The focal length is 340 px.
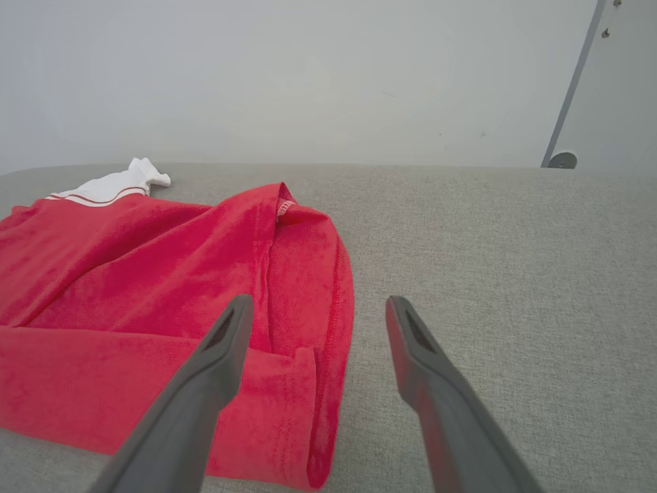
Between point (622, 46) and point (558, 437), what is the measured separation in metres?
0.61

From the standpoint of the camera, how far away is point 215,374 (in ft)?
0.26

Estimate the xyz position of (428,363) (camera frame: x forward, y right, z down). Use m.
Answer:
(0.081, 0.024, 0.028)

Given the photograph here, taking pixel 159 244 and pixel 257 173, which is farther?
pixel 257 173

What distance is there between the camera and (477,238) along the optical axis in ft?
0.96

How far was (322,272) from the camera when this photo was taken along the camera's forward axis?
265 mm

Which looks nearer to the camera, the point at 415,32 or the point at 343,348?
the point at 343,348

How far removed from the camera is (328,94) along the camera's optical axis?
552 millimetres

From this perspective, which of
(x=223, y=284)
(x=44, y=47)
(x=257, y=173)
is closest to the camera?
(x=223, y=284)

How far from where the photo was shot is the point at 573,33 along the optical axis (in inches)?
17.14

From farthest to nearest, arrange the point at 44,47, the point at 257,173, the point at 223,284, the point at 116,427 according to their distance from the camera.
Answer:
1. the point at 44,47
2. the point at 257,173
3. the point at 223,284
4. the point at 116,427

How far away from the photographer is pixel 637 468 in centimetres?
17.1

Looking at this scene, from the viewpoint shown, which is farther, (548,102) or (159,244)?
(548,102)

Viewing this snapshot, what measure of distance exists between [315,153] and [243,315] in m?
0.56

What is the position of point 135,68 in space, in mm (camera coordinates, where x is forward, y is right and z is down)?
(577, -340, -316)

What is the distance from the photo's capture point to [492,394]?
20.2 centimetres

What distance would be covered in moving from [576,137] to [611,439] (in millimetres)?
592

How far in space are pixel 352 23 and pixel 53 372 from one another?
1.723ft

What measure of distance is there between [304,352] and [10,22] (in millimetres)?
799

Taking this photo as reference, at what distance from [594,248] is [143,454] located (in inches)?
13.04

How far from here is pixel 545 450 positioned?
181mm

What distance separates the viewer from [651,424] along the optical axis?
184 millimetres

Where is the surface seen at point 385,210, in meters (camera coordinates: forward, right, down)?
(0.330, 0.055, -0.035)
